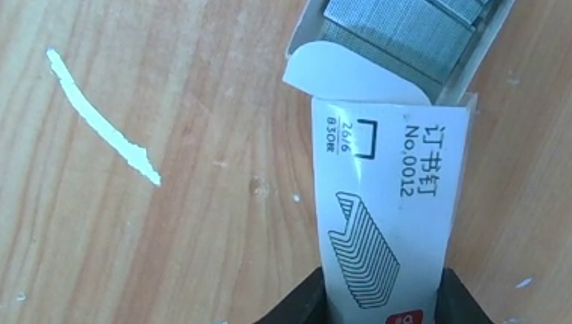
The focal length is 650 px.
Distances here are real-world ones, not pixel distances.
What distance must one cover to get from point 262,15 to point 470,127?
4.8 centimetres

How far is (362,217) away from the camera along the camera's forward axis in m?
0.118

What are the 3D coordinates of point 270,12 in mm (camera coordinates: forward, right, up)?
(132, -2, 29)

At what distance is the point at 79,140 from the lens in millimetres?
150

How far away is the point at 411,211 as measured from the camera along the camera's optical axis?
117 mm

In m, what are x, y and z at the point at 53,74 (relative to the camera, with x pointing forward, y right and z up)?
(0.145, -0.046, 0.018)

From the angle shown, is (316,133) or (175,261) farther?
(175,261)

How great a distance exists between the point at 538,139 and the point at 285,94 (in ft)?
0.177

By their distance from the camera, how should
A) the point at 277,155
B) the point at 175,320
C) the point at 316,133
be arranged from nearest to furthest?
1. the point at 316,133
2. the point at 277,155
3. the point at 175,320

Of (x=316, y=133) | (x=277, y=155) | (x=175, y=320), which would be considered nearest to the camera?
(x=316, y=133)

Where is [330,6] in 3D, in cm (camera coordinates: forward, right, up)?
(11.6, 0.8, 2.7)

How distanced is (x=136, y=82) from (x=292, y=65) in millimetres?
39

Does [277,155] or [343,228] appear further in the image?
[277,155]

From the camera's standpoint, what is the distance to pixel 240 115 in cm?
14.1

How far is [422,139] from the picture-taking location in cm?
11.3

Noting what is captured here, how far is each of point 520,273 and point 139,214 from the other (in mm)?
88

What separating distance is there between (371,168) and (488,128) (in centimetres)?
3.3

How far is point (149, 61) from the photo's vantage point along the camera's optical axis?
0.140 metres

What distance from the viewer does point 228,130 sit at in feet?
0.468

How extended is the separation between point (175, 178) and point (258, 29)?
0.039 metres

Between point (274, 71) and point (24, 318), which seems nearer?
point (274, 71)

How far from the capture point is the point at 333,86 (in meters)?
0.117

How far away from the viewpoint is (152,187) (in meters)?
0.151
